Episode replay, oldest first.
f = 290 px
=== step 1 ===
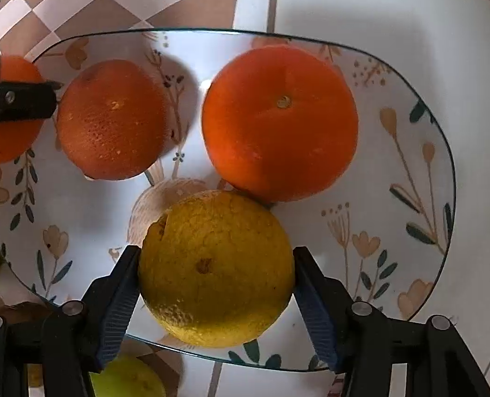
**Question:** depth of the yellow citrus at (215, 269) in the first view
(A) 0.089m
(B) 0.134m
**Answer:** A

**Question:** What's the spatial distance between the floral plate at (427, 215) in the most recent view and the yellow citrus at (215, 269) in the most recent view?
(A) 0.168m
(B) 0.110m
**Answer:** B

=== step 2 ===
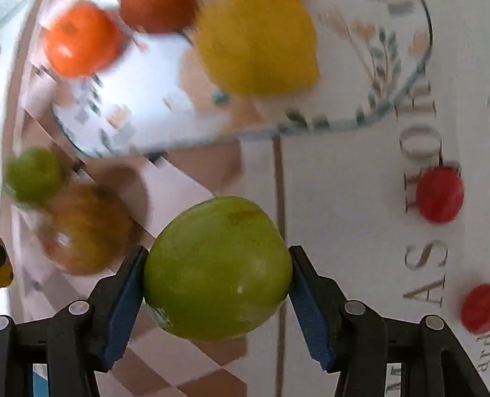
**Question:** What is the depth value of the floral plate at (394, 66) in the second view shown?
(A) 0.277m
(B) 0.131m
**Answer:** B

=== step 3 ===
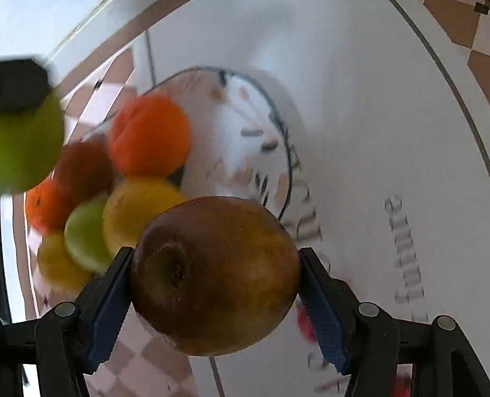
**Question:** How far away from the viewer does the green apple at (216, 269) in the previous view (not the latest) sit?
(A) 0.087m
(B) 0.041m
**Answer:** A

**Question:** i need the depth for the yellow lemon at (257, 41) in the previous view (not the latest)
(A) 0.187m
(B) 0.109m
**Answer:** B

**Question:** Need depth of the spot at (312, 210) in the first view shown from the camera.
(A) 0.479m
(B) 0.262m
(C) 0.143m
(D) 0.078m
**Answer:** C

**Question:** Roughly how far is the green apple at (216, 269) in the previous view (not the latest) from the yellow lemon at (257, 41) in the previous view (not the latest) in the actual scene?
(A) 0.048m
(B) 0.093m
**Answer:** B

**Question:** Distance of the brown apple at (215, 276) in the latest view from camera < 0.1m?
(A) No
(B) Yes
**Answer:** B

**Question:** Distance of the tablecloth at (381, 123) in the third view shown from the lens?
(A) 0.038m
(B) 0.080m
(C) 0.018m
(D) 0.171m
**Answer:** D

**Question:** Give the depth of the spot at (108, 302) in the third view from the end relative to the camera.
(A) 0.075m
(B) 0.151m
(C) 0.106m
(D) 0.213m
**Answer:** A

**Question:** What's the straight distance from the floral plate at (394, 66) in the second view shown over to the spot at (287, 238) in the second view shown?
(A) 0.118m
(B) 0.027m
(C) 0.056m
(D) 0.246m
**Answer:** A

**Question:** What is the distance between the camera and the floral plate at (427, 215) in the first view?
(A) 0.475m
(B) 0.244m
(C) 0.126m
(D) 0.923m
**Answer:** C

